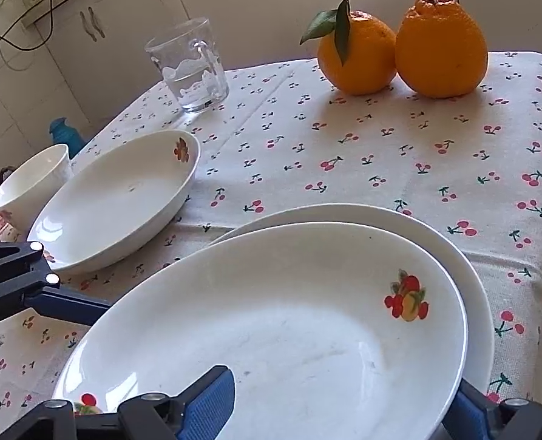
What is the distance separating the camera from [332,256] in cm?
20.0

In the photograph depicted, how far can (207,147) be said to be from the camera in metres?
0.43

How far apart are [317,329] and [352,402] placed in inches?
1.65

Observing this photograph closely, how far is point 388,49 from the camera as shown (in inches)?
14.63

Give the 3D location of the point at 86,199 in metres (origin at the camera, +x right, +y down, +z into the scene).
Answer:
(-0.186, -0.024, 0.429)

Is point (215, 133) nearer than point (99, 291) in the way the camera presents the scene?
No

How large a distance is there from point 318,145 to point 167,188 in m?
0.14

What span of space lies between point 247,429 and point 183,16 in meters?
1.44

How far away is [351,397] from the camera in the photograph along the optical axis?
15.6 cm

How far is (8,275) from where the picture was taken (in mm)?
220

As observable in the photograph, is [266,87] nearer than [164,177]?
No

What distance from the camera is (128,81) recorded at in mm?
1697

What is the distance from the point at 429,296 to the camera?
15.4 centimetres

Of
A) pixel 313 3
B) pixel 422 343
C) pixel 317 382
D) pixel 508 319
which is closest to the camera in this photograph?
pixel 422 343

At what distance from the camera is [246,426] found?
0.16 metres

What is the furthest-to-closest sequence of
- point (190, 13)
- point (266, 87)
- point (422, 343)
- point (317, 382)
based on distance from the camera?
point (190, 13) > point (266, 87) > point (317, 382) > point (422, 343)

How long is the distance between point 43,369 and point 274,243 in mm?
204

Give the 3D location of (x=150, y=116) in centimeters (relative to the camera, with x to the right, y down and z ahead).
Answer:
(-16.0, -13.7, 57.2)

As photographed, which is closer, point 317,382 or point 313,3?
point 317,382

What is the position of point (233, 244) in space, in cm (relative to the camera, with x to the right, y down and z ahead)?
(-1.8, 1.2, 22.1)

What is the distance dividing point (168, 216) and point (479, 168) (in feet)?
0.73

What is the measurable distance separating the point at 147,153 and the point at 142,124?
0.493 ft

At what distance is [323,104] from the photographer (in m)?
0.42
